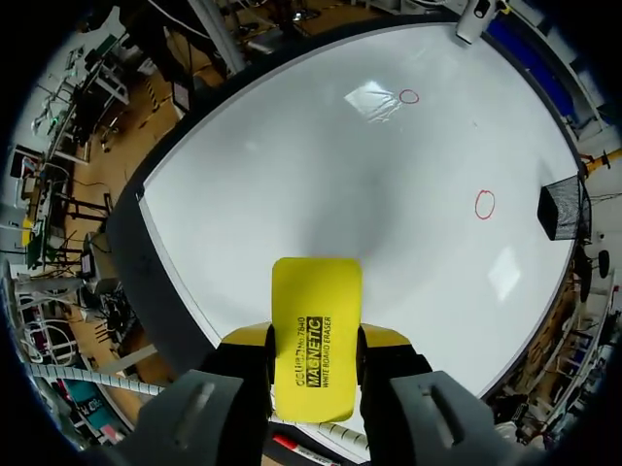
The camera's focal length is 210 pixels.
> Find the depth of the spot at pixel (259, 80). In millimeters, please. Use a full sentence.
The distance from the camera to the spot at pixel (259, 80) is 219 mm.
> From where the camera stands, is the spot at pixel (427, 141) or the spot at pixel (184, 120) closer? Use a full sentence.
Between the spot at pixel (427, 141) and the spot at pixel (184, 120), the one more in the foreground is the spot at pixel (427, 141).
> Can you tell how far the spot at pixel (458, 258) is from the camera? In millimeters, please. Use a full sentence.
Along the camera's viewing axis, the spot at pixel (458, 258) is 185 mm out.
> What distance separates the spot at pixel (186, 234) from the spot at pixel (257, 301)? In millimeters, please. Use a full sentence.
The Euclidean distance from the spot at pixel (186, 234) to the spot at pixel (257, 301) measures 119 mm.
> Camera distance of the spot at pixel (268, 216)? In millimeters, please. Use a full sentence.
Looking through the camera, the spot at pixel (268, 216) is about 204 mm away.
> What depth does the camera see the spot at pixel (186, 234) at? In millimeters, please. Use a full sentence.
Seen from the camera, the spot at pixel (186, 234) lies at a depth of 211 mm.
